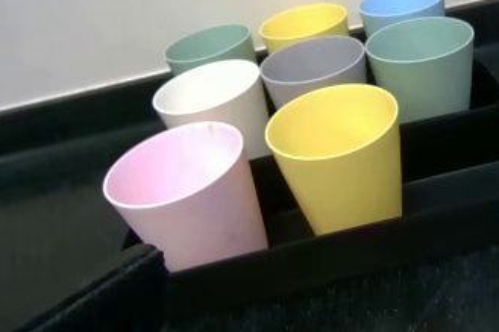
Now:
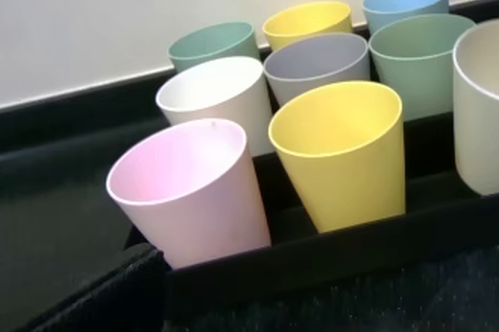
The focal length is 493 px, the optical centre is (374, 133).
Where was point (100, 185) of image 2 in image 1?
[97, 188]
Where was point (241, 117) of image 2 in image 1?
[238, 120]
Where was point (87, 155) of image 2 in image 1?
[84, 158]
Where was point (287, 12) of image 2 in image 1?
[284, 15]
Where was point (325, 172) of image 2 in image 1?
[321, 174]
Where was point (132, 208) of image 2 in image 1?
[129, 211]
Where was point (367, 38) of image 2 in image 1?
[364, 41]
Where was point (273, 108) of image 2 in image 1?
[270, 111]
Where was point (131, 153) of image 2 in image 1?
[127, 157]
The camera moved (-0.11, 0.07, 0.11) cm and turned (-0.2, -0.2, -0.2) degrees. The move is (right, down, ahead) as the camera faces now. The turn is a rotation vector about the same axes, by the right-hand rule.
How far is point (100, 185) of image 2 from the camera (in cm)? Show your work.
Match in image 1: (97, 188)
Lens distortion: small
Corrected for the turn = (97, 188) rotated by (0.2, 0.2, 0.2) degrees = (99, 185)
Parallax in x = 99 − 100 = -1 px, too small to triangulate
Depth ≈ 42.6 cm
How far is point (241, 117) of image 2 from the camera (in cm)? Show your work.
Match in image 1: (238, 120)
Lens distortion: small
Corrected for the turn = (238, 120) rotated by (0.2, 0.2, 0.2) degrees = (240, 118)
Parallax in x = 240 − 241 = -1 px, too small to triangulate
Depth ≈ 33.4 cm
